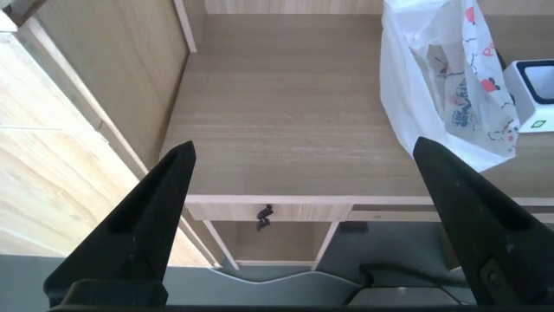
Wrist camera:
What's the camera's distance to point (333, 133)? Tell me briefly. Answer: 0.469 meters or so.
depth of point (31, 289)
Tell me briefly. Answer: 1.052 meters from the camera.
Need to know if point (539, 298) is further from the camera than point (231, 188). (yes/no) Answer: no
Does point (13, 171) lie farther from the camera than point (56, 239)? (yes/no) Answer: no
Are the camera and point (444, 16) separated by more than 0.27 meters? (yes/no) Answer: yes
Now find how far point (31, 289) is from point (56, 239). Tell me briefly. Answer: approx 0.483 meters
